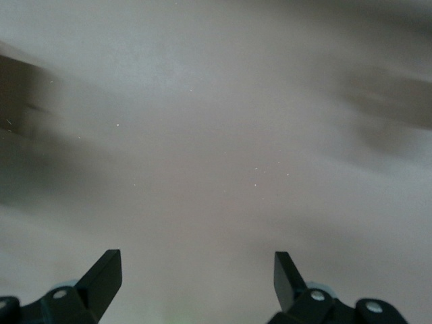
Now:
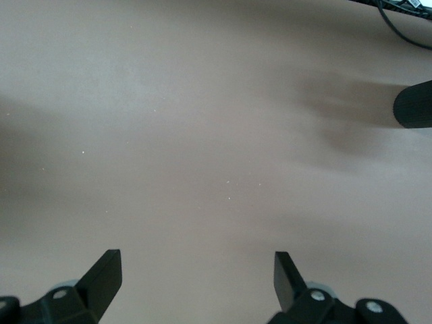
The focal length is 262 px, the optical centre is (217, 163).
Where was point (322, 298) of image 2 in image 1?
on the gripper
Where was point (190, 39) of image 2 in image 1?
[234, 20]
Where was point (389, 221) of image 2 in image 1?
[418, 227]
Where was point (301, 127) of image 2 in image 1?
[337, 121]
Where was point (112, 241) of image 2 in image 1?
[137, 213]
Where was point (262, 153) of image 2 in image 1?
[294, 143]
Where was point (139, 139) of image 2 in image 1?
[173, 117]
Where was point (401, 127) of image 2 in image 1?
out of view
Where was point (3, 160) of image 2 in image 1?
[43, 126]
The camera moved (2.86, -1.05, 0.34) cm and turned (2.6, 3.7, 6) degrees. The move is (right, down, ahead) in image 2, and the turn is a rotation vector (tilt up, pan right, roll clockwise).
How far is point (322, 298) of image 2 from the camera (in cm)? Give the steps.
Same point in image 1: it moves with the camera, so can't triangulate
Depth by eye ≈ 10.2 cm
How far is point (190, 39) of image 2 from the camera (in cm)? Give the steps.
Same point in image 1: (234, 20)
Lens distortion: small
Without the rotation = (234, 20) rotated by (-2.6, -3.7, -6) degrees = (203, 35)
Disparity in x = 203 − 190 = 13 px
Pixels from centre = 203 − 217 = -14 px
Depth = (focal length × move right − pixels from centre × move ahead) / disparity = (262 × 2.86 − (-14) × 0.34) / 13 = (749.32 − (-4.76)) / 13 = 754.08 / 13 = 58.0 cm
